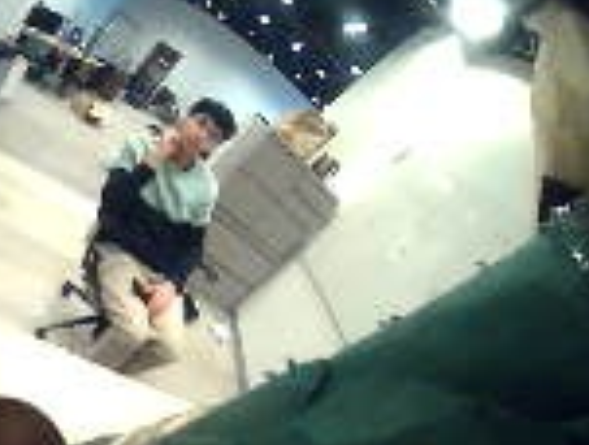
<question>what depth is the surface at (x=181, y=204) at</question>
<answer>Looks like 1.16 meters.</answer>
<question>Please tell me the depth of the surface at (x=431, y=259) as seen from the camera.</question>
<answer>Around 1.63 meters.</answer>
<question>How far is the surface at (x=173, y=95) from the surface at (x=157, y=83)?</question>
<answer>Around 0.40 meters.</answer>
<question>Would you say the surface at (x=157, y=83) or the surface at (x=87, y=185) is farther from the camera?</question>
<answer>The surface at (x=157, y=83) is further away.</answer>
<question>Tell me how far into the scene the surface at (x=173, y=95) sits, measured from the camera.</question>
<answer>Its depth is about 5.97 meters.</answer>
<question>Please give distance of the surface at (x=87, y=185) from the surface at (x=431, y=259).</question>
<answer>My estimate is 2.72 meters.</answer>
